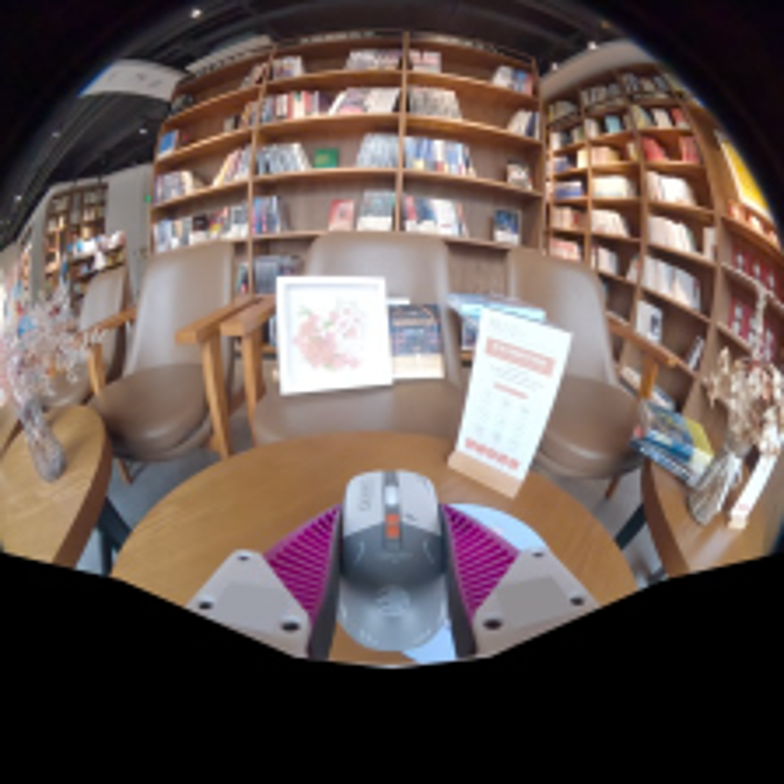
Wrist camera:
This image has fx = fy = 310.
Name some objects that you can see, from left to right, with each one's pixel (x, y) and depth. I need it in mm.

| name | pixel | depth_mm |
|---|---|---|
| brown leather armchair | [173, 390] | 713 |
| white framed floral picture | [334, 330] | 749 |
| book | [341, 218] | 1670 |
| book | [376, 211] | 1477 |
| brown leather armchair | [411, 267] | 871 |
| book | [414, 330] | 837 |
| book | [467, 306] | 638 |
| book | [505, 222] | 1581 |
| white menu sign | [516, 379] | 315 |
| brown leather armchair | [593, 421] | 693 |

